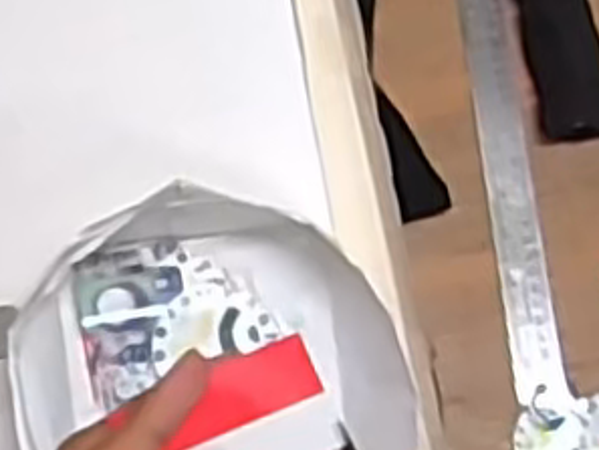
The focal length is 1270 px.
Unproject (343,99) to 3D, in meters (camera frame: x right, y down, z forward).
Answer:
(0.021, -0.060, 0.614)

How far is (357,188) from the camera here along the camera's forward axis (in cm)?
60.5

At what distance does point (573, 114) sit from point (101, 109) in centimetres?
30.8

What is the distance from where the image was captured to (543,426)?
0.75 metres

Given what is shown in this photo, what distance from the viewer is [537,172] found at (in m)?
0.79

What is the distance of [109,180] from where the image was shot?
1.940 ft

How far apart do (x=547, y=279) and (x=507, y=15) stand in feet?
0.56

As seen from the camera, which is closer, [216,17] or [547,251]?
[216,17]

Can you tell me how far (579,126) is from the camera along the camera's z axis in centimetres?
76.5

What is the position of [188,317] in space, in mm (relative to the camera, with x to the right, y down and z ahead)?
(-49, 41, 561)

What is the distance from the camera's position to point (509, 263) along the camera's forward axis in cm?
77.6

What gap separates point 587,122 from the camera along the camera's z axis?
2.505 ft

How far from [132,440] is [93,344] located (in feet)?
0.67

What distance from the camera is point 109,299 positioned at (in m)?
0.56

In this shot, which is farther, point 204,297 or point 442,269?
point 442,269

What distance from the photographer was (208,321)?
56.4 cm

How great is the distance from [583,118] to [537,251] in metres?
0.08

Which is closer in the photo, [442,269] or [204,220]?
[204,220]

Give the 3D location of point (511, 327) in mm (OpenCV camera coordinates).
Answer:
(125, 61, 765)

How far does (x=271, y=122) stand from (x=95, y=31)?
0.10 m

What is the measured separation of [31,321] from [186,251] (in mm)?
87
